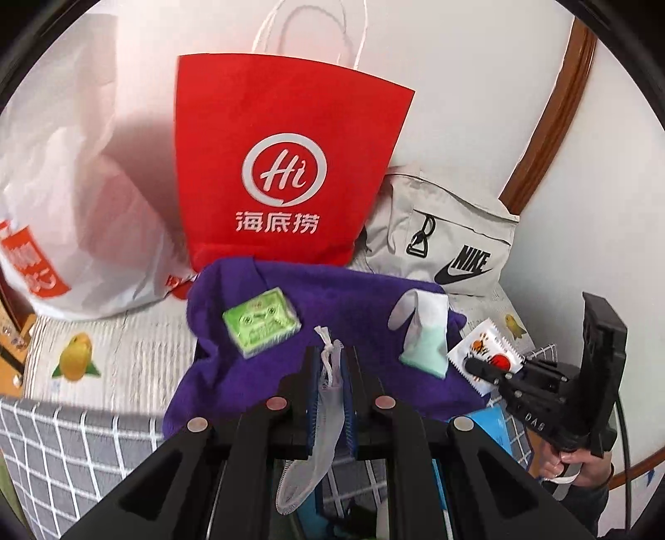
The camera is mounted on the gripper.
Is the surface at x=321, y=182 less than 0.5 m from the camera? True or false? True.
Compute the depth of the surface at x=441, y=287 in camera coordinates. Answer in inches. 15.4 in, roughly.
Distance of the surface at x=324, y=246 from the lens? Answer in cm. It's roughly 32.8 cm from the lens.
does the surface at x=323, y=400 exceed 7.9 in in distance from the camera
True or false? False.
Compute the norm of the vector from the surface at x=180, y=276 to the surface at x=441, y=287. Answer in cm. It's about 39.3 cm.
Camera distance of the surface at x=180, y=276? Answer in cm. About 29.8 cm from the camera.
